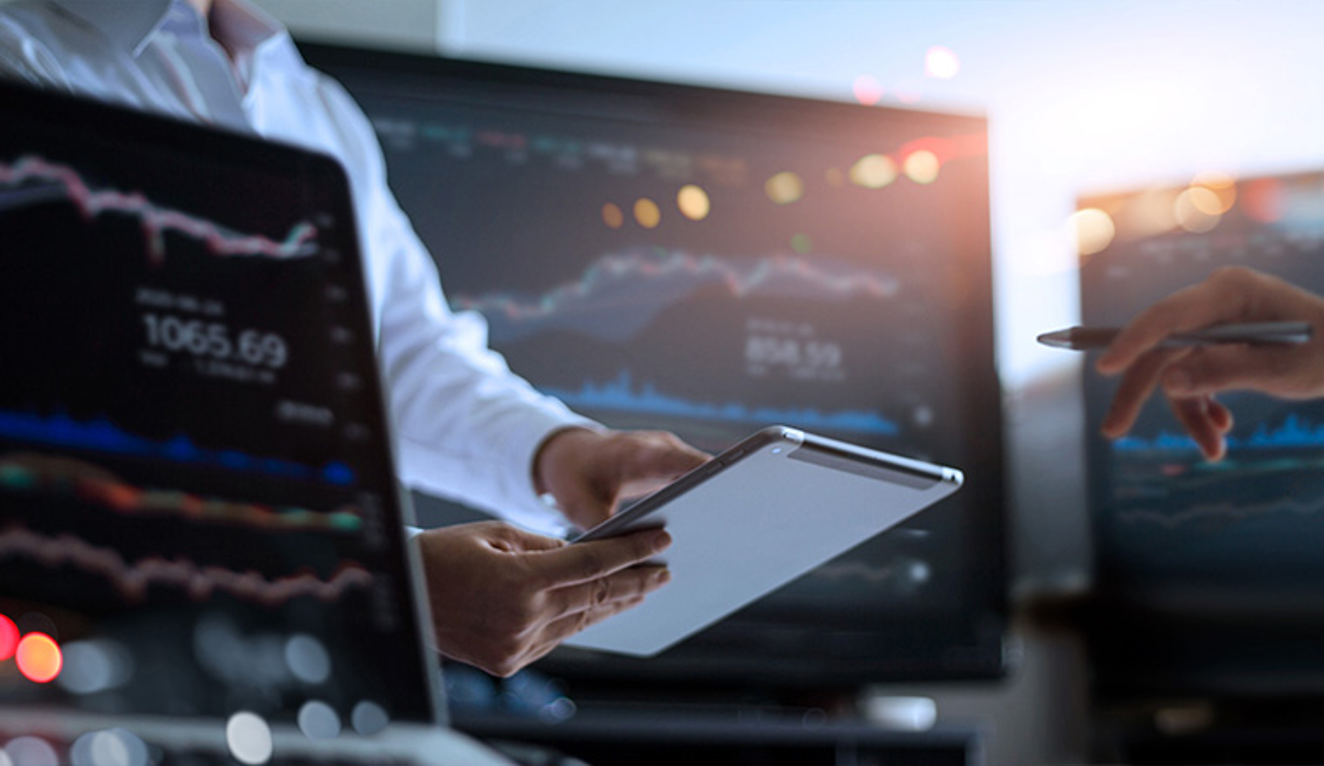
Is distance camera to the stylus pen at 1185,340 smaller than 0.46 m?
No.
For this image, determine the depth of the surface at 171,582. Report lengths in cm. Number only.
65
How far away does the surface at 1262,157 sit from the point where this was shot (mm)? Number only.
1319
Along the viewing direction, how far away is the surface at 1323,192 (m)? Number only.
1.30
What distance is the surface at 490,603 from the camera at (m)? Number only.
0.81
